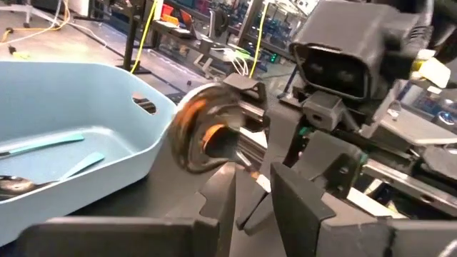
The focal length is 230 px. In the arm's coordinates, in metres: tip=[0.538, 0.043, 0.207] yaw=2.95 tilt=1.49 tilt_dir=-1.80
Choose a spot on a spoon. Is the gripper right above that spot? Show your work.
Spoon: pixel (16, 185)
Spot straight below the gripper: below the picture
Error right in the picture: about -0.194 m
Error up in the picture: about 0.114 m
Picture right, in the arm's axes = (cos(yaw), sin(yaw)) = (cos(2.95), sin(2.95)) = (-0.982, 0.190)
Picture up, in the arm's axes = (-sin(yaw), cos(yaw)) = (-0.190, -0.982)
Move = error right * picture right + error up * picture up = -0.194 * (-0.982, 0.190) + 0.114 * (-0.190, -0.982) = (0.169, -0.149) m
New position = tip + move = (0.538, 0.043) + (0.169, -0.149) = (0.707, -0.106) m
Distance to move = sqrt(0.169^2 + (-0.149)^2) = 0.225 m
Lined up (within 0.02 m)? 0.225 >= 0.02, so no
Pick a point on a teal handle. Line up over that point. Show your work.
Teal handle: pixel (96, 156)
Spot straight below the gripper: below the picture
Error right in the picture: about -0.159 m
Error up in the picture: about 0.216 m
Picture right, in the arm's axes = (cos(yaw), sin(yaw)) = (cos(2.95), sin(2.95)) = (-0.982, 0.190)
Picture up, in the arm's axes = (-sin(yaw), cos(yaw)) = (-0.190, -0.982)
Move = error right * picture right + error up * picture up = -0.159 * (-0.982, 0.190) + 0.216 * (-0.190, -0.982) = (0.115, -0.242) m
New position = tip + move = (0.538, 0.043) + (0.115, -0.242) = (0.653, -0.199) m
Distance to move = sqrt(0.115^2 + (-0.242)^2) = 0.268 m
Already lined up (within 0.02 m)? 0.268 >= 0.02, so no
